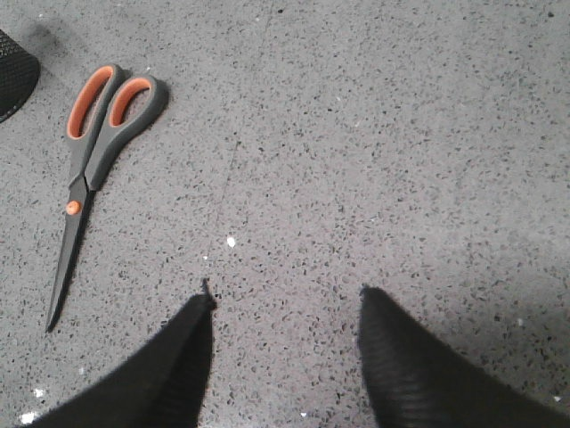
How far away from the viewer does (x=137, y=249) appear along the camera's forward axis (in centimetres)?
27.7

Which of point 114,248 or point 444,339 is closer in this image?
point 444,339

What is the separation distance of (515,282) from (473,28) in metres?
0.157

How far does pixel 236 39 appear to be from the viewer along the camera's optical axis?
0.331 m

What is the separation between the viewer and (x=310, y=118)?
0.910ft

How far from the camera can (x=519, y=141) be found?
0.747ft

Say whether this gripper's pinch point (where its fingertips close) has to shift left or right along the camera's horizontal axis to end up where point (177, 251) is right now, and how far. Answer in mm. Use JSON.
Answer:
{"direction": "left", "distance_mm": 68}

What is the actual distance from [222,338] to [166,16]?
276 mm

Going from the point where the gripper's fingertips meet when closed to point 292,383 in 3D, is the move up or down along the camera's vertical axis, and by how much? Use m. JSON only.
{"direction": "down", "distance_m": 0.055}

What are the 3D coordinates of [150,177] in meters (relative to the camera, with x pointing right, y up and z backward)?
(-0.095, 0.018, -0.300)

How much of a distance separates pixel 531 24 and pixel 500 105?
5.8cm

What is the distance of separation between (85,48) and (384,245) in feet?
1.054

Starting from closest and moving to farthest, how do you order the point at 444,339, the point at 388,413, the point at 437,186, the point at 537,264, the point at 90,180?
the point at 444,339 < the point at 388,413 < the point at 537,264 < the point at 437,186 < the point at 90,180

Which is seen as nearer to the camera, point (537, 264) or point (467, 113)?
point (537, 264)

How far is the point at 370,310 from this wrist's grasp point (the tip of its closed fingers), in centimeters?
2.3

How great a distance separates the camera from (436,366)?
0.259 feet

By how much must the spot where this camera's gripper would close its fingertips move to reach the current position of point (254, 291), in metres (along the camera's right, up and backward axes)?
(-0.019, -0.016, -0.123)

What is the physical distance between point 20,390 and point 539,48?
36.0cm

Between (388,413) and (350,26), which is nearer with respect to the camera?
(388,413)

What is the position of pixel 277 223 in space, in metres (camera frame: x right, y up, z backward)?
(-0.006, -0.011, -0.253)

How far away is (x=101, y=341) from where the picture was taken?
0.845 ft

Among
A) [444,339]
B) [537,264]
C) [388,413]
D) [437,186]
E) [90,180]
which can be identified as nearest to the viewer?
[444,339]

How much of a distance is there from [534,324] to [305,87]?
188 millimetres

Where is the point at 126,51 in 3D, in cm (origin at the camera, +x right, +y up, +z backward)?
(-13.5, 12.9, -36.8)

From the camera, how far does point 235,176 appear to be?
277 millimetres

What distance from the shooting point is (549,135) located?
224mm

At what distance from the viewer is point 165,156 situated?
0.304 metres
